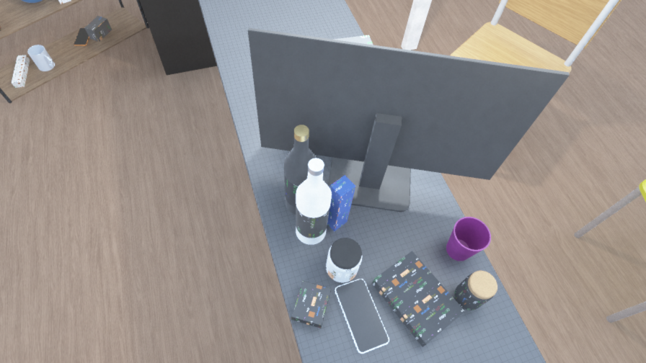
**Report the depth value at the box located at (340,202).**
930 mm

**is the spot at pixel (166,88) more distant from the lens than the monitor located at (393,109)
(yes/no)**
Yes

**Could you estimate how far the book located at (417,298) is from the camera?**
952 mm

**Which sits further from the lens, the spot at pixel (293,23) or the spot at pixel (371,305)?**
The spot at pixel (293,23)

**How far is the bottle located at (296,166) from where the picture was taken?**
906 mm

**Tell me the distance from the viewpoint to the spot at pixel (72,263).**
1748 mm

